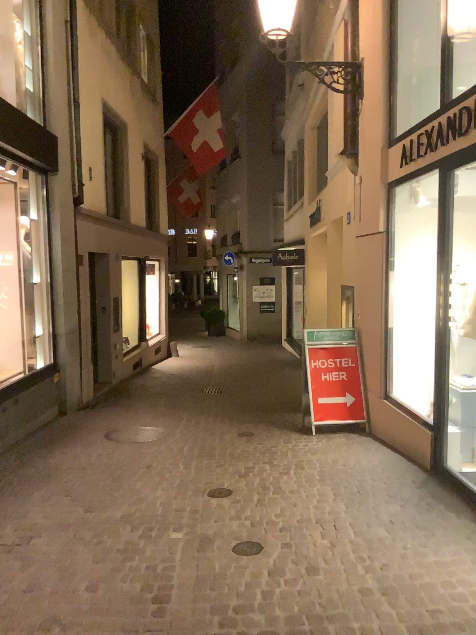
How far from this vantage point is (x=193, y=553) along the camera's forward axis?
125 inches

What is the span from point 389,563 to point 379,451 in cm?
202

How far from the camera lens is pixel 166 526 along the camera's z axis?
11.7 feet

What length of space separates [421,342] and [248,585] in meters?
2.49

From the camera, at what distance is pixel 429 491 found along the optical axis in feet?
12.9

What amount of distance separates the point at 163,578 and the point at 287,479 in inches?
66.8

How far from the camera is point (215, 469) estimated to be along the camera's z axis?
469 centimetres

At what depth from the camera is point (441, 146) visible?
13.3 feet

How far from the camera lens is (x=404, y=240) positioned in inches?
181

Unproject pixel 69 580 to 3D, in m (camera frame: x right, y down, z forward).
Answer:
(-0.91, 1.47, 2.87)

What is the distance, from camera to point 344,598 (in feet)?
8.76

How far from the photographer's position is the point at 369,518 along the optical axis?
356cm

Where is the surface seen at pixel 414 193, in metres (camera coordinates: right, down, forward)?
(1.49, -0.99, 4.44)

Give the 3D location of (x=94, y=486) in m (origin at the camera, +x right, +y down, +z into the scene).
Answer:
(-1.16, 1.43, 4.29)

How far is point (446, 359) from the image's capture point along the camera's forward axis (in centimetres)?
413

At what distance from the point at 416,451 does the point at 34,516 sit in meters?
3.05
